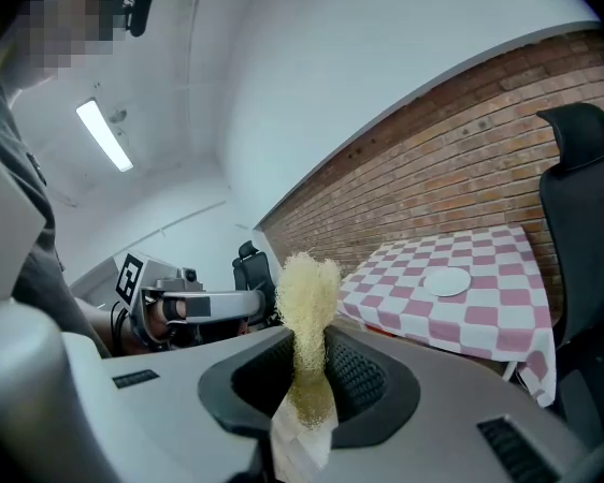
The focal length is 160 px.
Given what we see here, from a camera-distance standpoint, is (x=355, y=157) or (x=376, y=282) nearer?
(x=376, y=282)

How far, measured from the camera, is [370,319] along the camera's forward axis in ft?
1.750

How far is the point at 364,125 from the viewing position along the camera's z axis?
0.674 metres

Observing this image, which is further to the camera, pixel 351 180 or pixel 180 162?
pixel 180 162

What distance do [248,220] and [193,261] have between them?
121.1cm

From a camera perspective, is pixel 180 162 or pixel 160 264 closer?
pixel 160 264

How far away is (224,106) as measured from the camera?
67.17 inches

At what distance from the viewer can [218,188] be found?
2842 mm

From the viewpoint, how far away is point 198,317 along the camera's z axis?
13.8 centimetres

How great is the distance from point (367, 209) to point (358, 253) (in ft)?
1.337

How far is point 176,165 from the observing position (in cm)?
249.8

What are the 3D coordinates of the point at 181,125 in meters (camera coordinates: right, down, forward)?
(-1.719, -1.657, 1.714)

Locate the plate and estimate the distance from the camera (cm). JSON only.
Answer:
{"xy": [446, 282], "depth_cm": 40.7}

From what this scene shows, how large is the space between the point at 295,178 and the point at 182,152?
246.3cm

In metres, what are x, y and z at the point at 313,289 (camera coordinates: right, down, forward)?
(0.007, 0.029, 0.096)

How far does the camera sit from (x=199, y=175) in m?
2.693

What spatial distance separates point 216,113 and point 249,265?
2249 millimetres

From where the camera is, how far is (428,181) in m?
0.668
